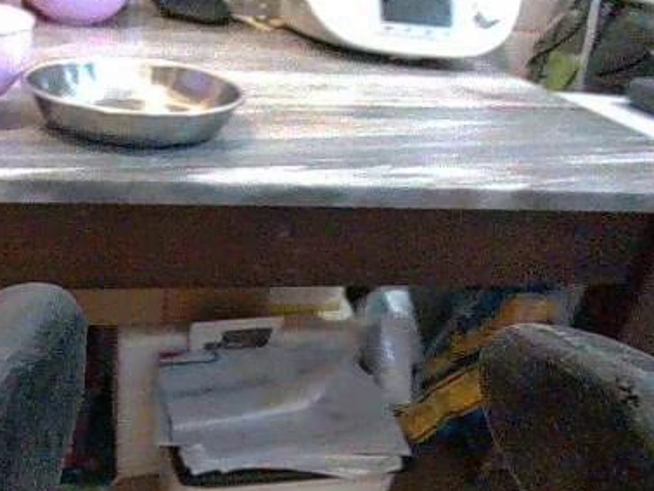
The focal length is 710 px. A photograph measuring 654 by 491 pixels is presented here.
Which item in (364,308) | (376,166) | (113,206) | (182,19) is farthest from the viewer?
(364,308)

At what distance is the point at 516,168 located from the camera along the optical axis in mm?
529

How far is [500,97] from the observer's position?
76.8 centimetres

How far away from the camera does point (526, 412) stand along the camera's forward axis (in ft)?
0.316

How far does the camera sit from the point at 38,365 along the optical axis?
0.252 feet

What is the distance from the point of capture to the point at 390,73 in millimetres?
805

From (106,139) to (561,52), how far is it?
86.9 centimetres

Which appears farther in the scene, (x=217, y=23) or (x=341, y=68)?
(x=217, y=23)

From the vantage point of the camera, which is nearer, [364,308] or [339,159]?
[339,159]

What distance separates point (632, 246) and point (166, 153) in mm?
368

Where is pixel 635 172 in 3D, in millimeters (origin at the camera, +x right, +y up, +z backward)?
(232, 54, -566)

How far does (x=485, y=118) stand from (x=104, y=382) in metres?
0.693

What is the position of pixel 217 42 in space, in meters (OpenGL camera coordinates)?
(-0.129, 0.235, -0.826)

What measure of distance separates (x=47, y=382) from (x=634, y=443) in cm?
6.5

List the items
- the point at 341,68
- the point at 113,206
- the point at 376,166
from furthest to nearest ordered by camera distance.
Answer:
the point at 341,68
the point at 376,166
the point at 113,206

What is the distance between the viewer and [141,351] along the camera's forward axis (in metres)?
0.969

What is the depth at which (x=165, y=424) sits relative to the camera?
860mm

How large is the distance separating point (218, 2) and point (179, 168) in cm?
57.0

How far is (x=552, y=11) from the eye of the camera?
1.161 metres

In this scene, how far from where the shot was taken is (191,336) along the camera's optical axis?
967 mm

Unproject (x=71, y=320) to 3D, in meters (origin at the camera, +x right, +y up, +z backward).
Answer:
(-0.035, -0.010, -0.092)

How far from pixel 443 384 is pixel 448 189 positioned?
611mm
